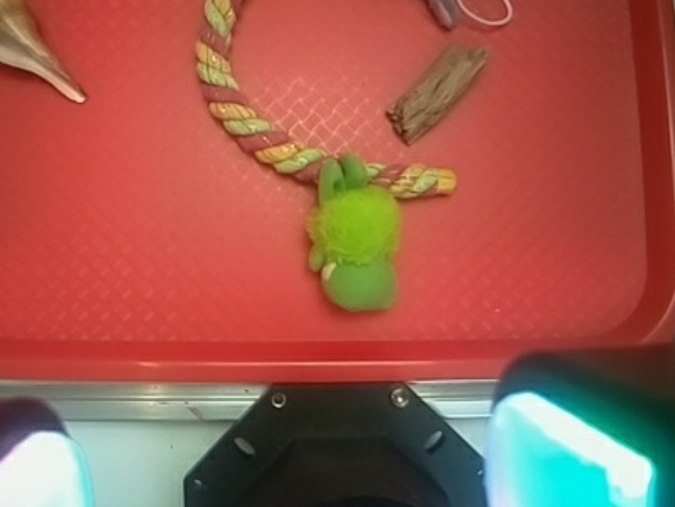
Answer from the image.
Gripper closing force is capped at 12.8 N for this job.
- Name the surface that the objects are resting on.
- A red plastic tray
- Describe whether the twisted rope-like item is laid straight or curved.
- It is curved into an arc.
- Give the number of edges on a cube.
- 12 edges
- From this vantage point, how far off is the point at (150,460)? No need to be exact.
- 28 cm.
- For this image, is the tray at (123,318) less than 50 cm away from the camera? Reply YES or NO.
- YES.
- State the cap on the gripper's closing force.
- 12.8 N
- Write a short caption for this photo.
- A fuzzy green toy lies beside a colourful twisted rope, a piece of wood and a shell.
